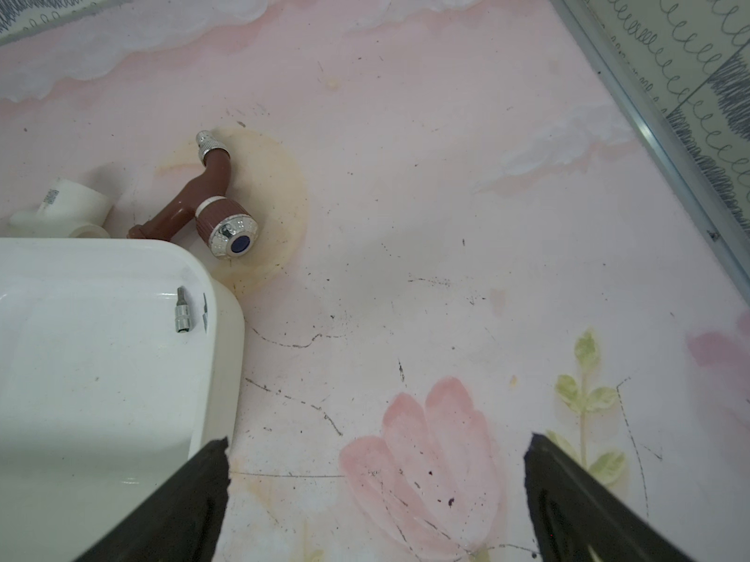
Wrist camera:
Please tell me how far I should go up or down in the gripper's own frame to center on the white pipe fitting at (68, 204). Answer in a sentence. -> The TCP, moving up or down in gripper coordinates to center on the white pipe fitting at (68, 204), needs to go 0.025 m up.
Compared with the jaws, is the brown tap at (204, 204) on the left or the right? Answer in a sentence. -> To center on the brown tap at (204, 204), the arm must translate left.
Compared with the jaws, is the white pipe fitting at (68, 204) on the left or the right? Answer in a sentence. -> To center on the white pipe fitting at (68, 204), the arm must translate left.
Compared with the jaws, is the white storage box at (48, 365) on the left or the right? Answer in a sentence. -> To center on the white storage box at (48, 365), the arm must translate left.
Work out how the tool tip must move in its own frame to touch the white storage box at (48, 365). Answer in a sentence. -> Measured from the fingertips in the gripper frame, the white storage box at (48, 365) lies 0.251 m left, 0.079 m down and 0.122 m forward.
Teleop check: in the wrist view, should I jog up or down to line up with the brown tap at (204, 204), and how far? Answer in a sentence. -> In the tool frame, the up-or-down offset from the tool line to the brown tap at (204, 204) is 0.027 m up.
